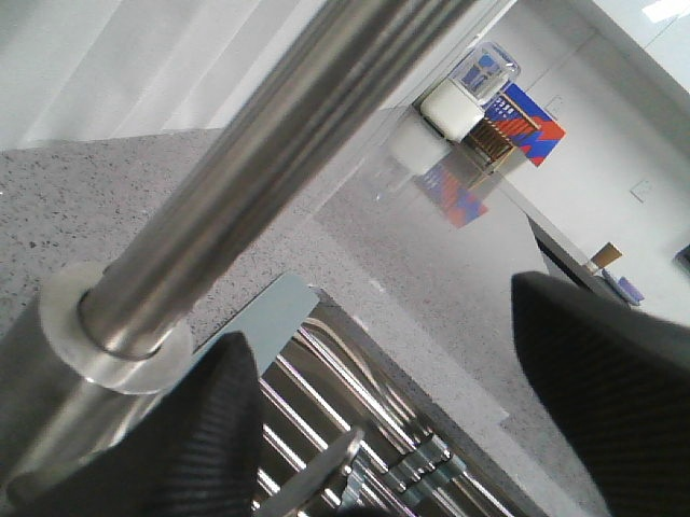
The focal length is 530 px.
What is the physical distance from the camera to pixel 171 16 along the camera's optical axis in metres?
0.335

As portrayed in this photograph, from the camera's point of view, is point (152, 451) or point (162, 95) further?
point (162, 95)

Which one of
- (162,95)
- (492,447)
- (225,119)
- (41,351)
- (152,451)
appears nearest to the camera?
(152,451)

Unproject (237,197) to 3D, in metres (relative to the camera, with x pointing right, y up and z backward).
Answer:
(-0.021, 0.009, -0.120)

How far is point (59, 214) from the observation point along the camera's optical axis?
0.286 meters

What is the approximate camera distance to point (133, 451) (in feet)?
0.246

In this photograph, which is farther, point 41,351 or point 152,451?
point 41,351

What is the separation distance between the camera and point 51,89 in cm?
30.0

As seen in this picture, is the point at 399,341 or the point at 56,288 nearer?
the point at 56,288

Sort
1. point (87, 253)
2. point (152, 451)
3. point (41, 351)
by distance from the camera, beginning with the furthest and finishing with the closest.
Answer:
1. point (87, 253)
2. point (41, 351)
3. point (152, 451)

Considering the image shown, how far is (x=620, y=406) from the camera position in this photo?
81 mm

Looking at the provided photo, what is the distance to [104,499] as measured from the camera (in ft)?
0.213

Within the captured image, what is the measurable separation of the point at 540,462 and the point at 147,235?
507 mm

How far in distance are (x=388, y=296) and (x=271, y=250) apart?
6.39 inches

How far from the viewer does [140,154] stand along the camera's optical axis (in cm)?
39.2

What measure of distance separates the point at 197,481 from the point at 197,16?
339 millimetres

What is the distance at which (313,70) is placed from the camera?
108 mm

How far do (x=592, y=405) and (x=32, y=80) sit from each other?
297 millimetres

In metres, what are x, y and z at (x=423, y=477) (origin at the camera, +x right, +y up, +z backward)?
(0.070, -0.187, -0.414)

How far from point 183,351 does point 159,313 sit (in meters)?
0.024

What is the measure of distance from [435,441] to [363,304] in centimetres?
13.9

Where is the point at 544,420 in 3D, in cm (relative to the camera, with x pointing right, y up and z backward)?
(23.9, -20.8, -60.4)

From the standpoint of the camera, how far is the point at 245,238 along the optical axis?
0.133 meters
